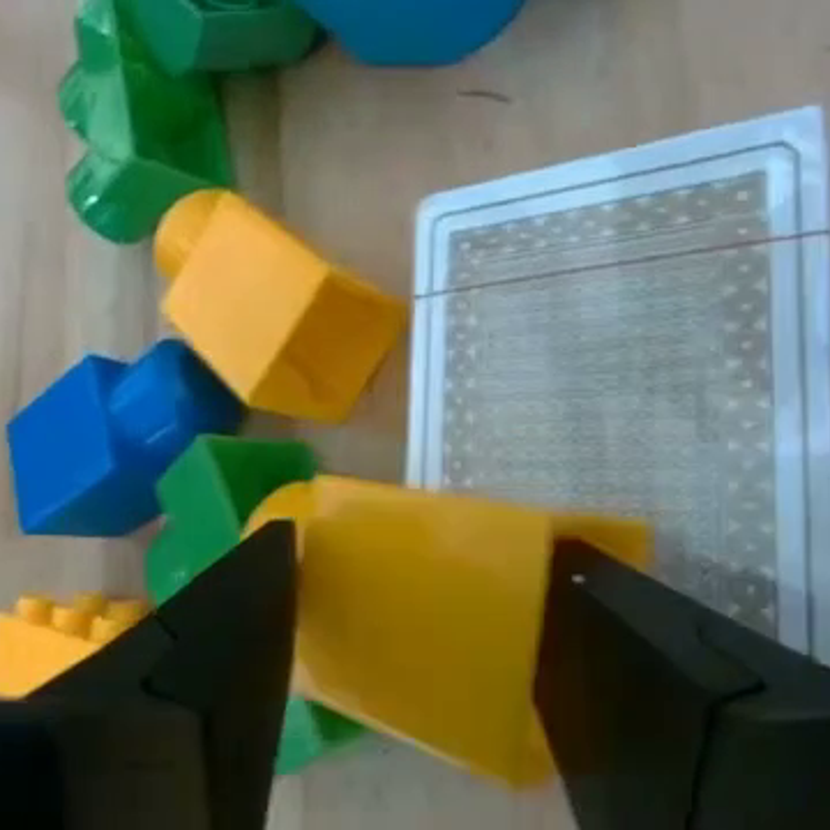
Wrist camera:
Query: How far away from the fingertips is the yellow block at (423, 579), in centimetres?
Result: 1.9 cm
